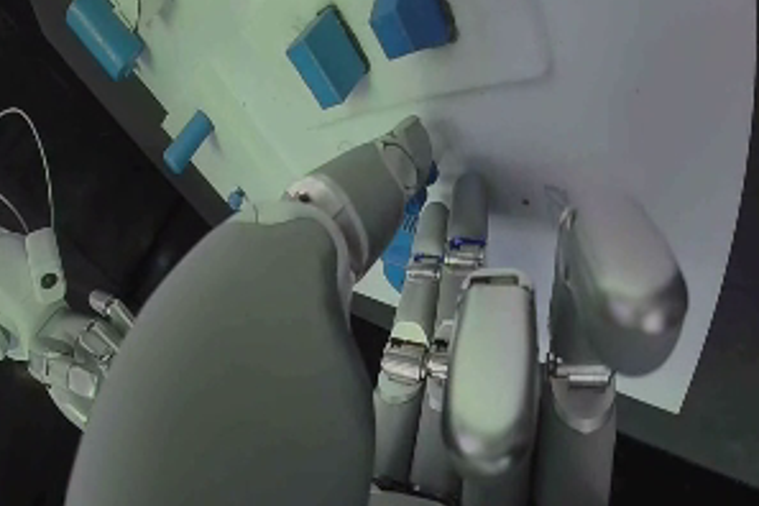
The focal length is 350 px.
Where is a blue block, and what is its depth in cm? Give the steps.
Pixel: (325, 54)
Edge pixels: (308, 26), (349, 91)
Size in the image = sqrt((349 - 308)^2 + (91 - 26)^2) = 77 px
True size: about 2.1 cm
Distance = focal length * true size / size in the image = 350 * 2.1 / 77 = 9.5 cm
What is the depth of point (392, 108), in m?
0.133
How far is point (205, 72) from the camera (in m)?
0.196
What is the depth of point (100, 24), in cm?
19.0
